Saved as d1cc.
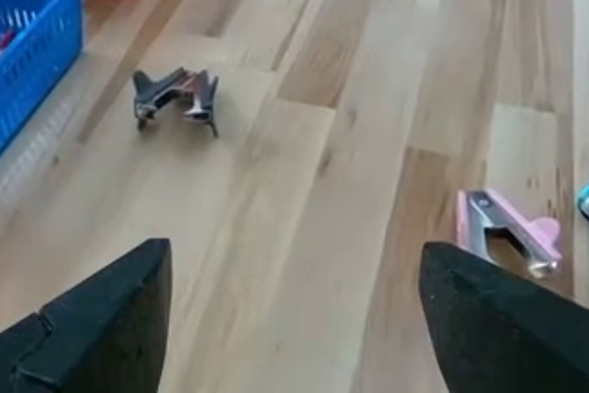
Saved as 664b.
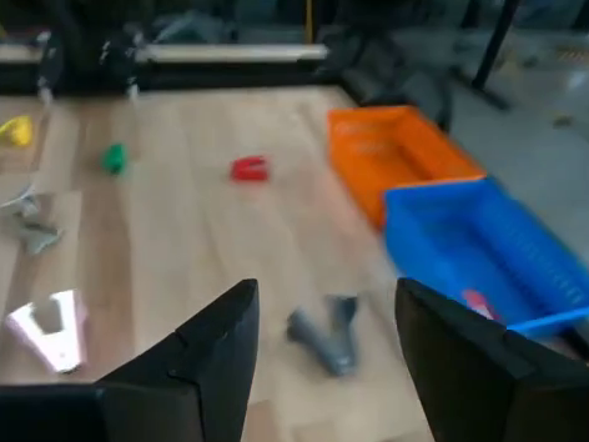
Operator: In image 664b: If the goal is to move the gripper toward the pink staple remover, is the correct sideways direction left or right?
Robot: Left
